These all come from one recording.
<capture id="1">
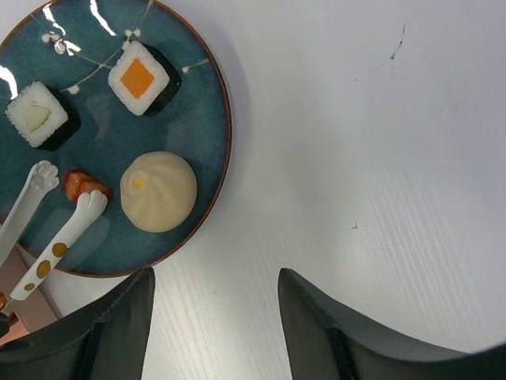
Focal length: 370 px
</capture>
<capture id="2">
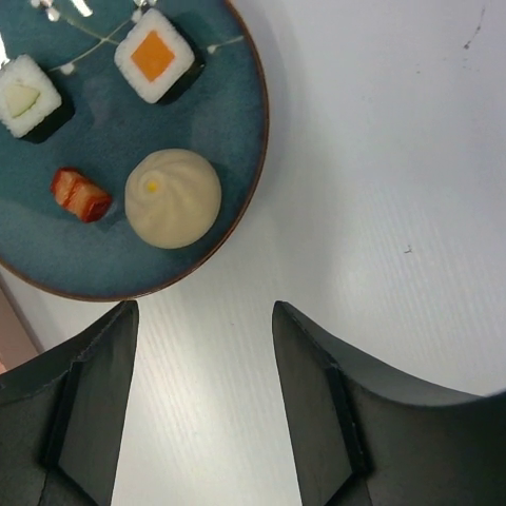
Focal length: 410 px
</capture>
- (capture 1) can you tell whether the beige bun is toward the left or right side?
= left
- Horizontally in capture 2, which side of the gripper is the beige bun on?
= left
